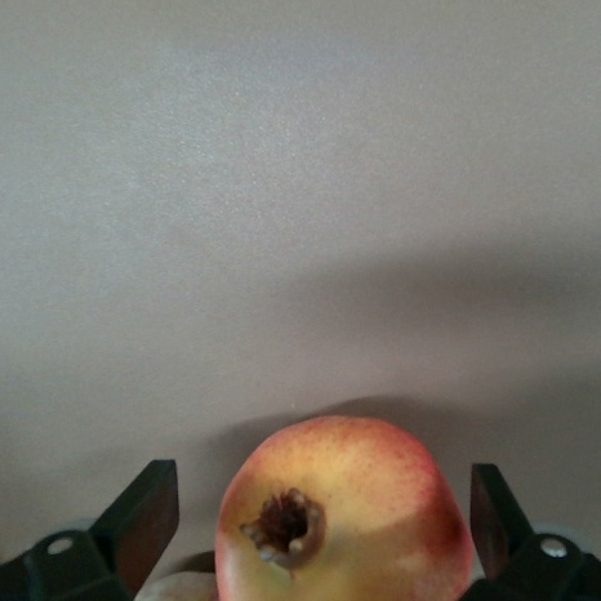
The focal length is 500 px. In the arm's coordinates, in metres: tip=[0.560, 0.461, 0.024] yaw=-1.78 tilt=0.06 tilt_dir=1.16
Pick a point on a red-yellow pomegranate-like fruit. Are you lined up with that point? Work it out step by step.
Red-yellow pomegranate-like fruit: at (339, 519)
Where the gripper would land: (328, 475)
Error right in the picture ≈ 0.006 m
Error up in the picture ≈ 0.004 m
Picture right, in the arm's axes = (cos(yaw), sin(yaw)) = (cos(-1.78), sin(-1.78)) = (-0.208, -0.978)
Picture up, in the arm's axes = (-sin(yaw), cos(yaw)) = (0.978, -0.208)
Move = error right × picture right + error up × picture up = 0.006 × (-0.208, -0.978) + 0.004 × (0.978, -0.208) = (0.003, -0.007) m
Goal = tip + move = (0.560, 0.461) + (0.003, -0.007) = (0.563, 0.454) m
Length of the move = √(0.003² + (-0.007)²) = 0.008 m
Lined up (within 0.02 m)? 0.008 < 0.02, so yes
